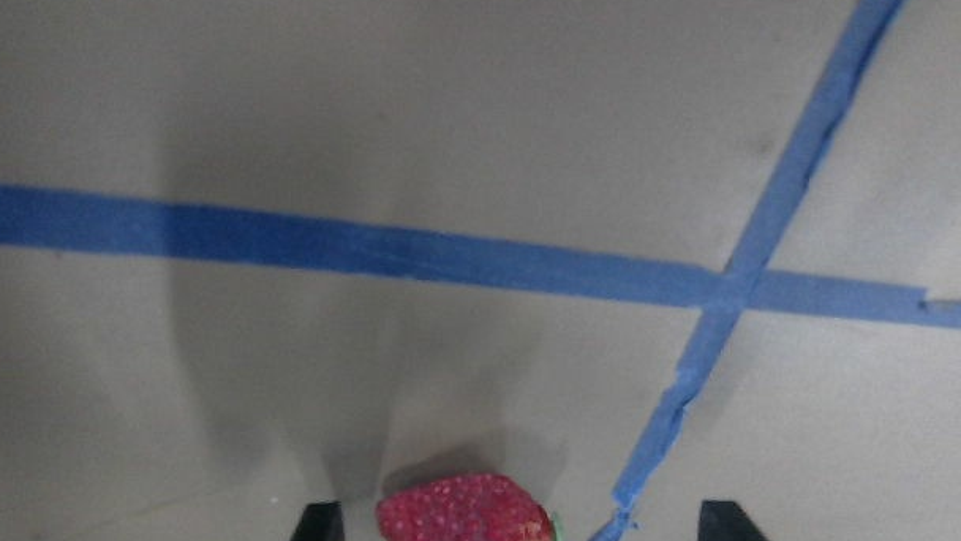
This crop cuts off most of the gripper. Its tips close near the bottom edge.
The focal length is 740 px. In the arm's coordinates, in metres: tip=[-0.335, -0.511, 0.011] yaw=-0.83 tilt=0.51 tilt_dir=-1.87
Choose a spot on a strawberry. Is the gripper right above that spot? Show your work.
Strawberry: pixel (471, 537)
Going straight down, the gripper lands at: (520, 533)
Gap right in the image ≈ -0.012 m
Gap up in the image ≈ 0.009 m
Image right, in the arm's axes = (cos(yaw), sin(yaw)) = (cos(-0.83), sin(-0.83)) = (0.675, -0.738)
Image up, in the arm's axes = (-sin(yaw), cos(yaw)) = (0.738, 0.675)
Move = gap right × image right + gap up × image up = -0.012 × (0.675, -0.738) + 0.009 × (0.738, 0.675) = (-0.001, 0.015) m
New position = tip + move = (-0.335, -0.511) + (-0.001, 0.015) = (-0.336, -0.496) m
Length of the move = √((-0.001)² + 0.015²) = 0.015 m
Lined up (within 0.02 m)? 0.015 < 0.02, so yes
